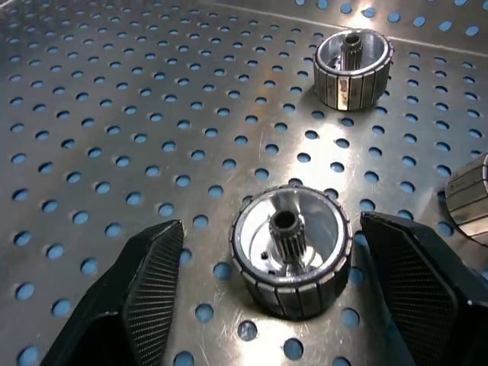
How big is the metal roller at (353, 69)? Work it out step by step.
Real span ≈ 3.7 cm
Opposite edges: (353, 30), (353, 109)
Span in pixels = 109 - 30 = 79 px
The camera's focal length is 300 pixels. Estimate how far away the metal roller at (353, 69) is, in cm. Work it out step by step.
Distance = focal length × real span / span in pixels = 300 × 3.7 / 79 = 14.1 cm
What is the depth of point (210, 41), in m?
0.192
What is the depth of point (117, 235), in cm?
11.8
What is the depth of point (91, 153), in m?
0.144
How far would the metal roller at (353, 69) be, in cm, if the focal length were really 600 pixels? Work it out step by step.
Distance = focal length × real span / span in pixels = 600 × 3.7 / 79 = 28.1 cm
